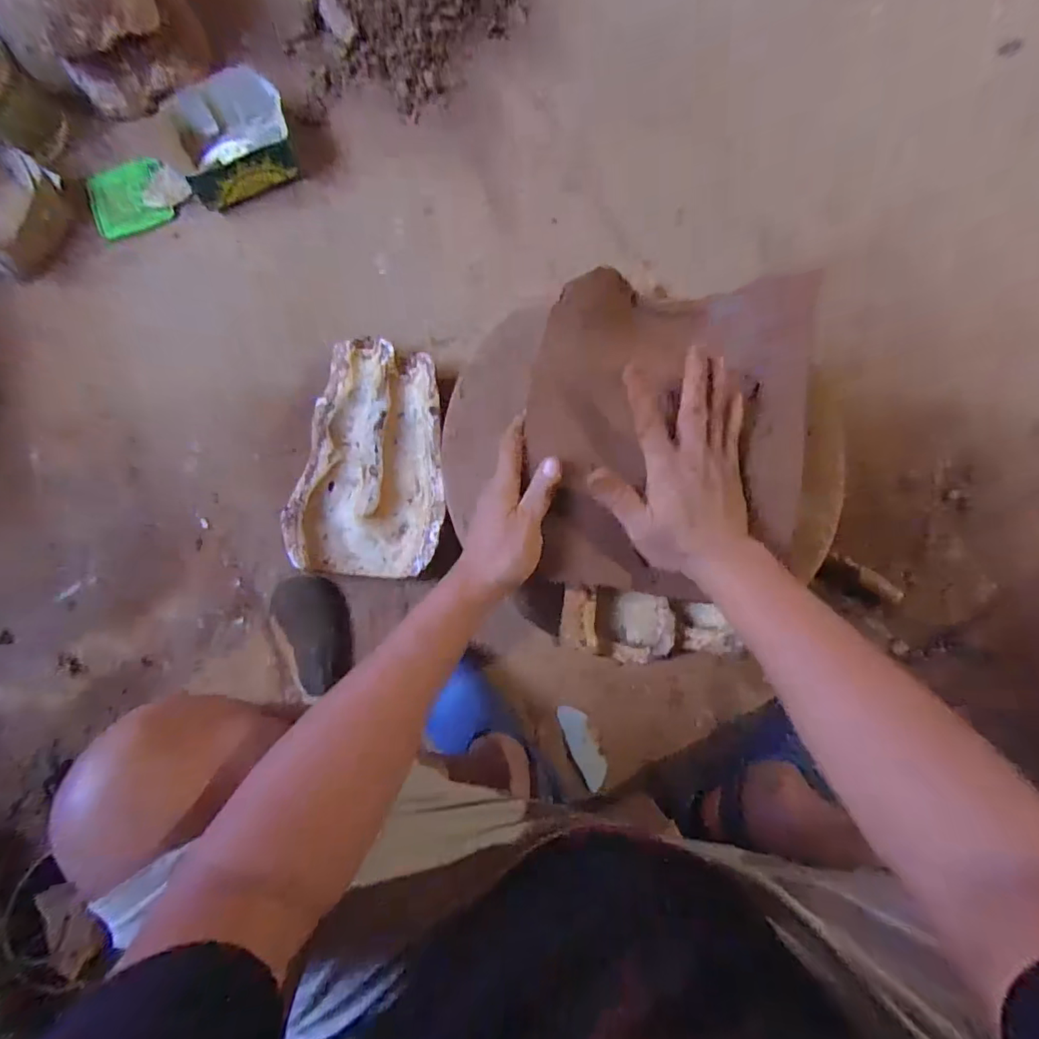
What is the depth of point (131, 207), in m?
0.929
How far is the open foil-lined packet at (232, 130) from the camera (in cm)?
90.5
